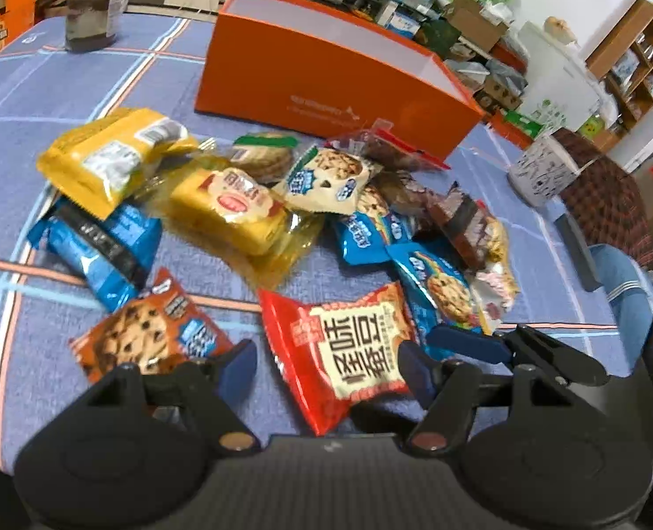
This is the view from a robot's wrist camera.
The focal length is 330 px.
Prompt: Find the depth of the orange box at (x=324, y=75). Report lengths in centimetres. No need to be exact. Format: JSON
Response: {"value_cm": 26}

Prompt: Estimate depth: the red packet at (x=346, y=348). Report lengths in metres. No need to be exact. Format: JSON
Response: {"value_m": 0.18}

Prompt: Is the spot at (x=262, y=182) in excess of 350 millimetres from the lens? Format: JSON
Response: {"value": false}

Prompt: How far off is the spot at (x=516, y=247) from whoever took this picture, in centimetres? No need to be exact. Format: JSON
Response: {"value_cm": 38}

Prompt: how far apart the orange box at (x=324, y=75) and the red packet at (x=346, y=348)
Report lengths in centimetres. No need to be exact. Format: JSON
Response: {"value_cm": 23}

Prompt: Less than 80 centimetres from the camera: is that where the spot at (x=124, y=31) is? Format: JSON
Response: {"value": true}

